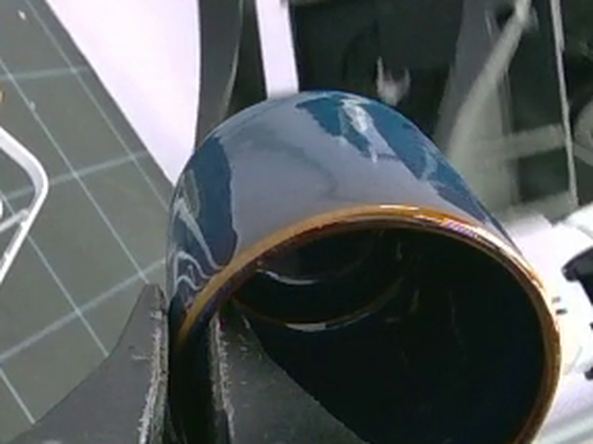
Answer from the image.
Operator: From this vantage point, how far off is the point at 363,324?
Robot: approximately 7.0 in
Operator: Depth estimate for the point at 349,181, please.
Robot: approximately 5.1 in
Operator: Which is closest to the camera between the point at 177,349 and the point at 258,40?
Robot: the point at 177,349
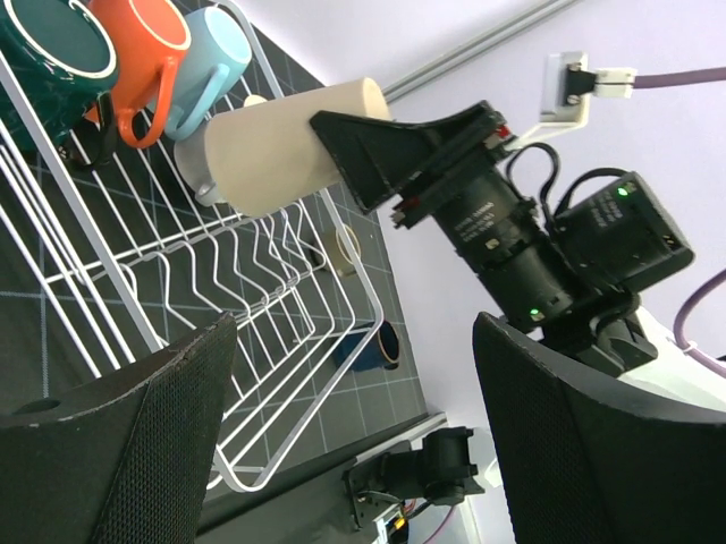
Operator: From this vantage point, how far off is the point at 315,427?
Robot: approximately 21.8 in
Operator: Depth estimate for the point at 598,196, please.
Robot: approximately 10.6 in
Operator: Which is closest to the camera between the point at 533,358 and the point at 254,356?
Robot: the point at 533,358
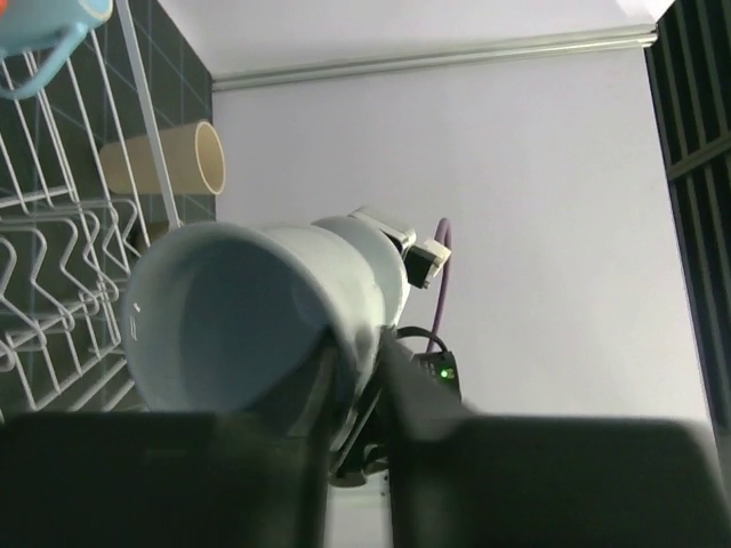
Operator: From this vantage point, how far off is the point at 713,355?
Robot: approximately 91.8 in
Operator: Depth estimate for the point at 514,458, please.
Robot: approximately 1.3 in
Operator: Which is closest to the camera between the point at 338,63 and the point at 237,314?
Robot: the point at 237,314
